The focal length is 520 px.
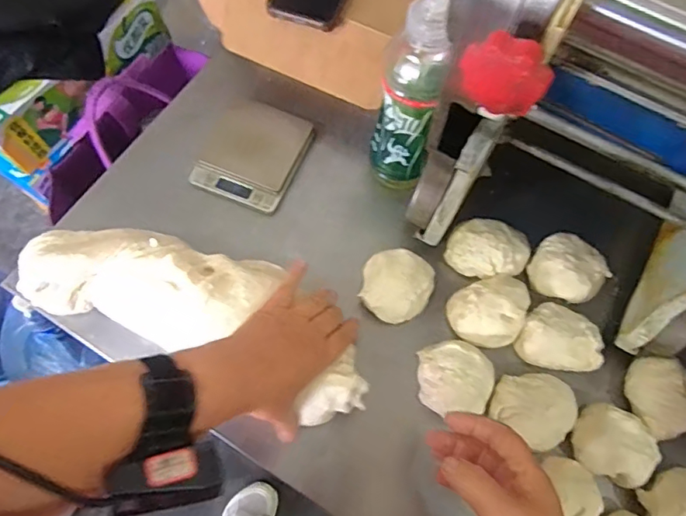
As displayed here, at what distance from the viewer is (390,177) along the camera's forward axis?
58.0cm

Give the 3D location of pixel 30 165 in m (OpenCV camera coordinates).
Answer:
(-0.503, -0.149, 0.831)

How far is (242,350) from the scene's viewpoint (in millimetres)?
397

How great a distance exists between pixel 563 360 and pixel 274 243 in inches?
12.69

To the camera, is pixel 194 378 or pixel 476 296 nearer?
pixel 194 378

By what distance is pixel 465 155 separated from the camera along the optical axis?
15.95 inches

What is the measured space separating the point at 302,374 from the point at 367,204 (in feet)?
0.776

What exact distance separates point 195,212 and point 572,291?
0.417 m

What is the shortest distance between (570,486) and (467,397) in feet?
0.366

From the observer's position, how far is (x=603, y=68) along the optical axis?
12.76 inches

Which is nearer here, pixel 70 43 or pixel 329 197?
pixel 329 197

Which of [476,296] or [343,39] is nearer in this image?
[476,296]

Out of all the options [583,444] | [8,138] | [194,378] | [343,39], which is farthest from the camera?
[8,138]

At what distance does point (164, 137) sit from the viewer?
0.609 meters

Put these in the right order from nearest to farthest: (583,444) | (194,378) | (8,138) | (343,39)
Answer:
1. (194,378)
2. (583,444)
3. (343,39)
4. (8,138)

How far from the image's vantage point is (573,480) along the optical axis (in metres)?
0.451

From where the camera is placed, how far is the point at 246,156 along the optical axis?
597mm

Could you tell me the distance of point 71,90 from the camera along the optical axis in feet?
2.678

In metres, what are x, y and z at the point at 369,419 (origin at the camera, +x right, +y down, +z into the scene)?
(0.031, 0.188, 0.604)

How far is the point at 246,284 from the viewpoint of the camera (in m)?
0.478

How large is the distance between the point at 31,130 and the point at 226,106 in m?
0.384

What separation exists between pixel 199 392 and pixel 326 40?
0.399m

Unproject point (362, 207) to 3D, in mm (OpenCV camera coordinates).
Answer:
(22, -59, 598)
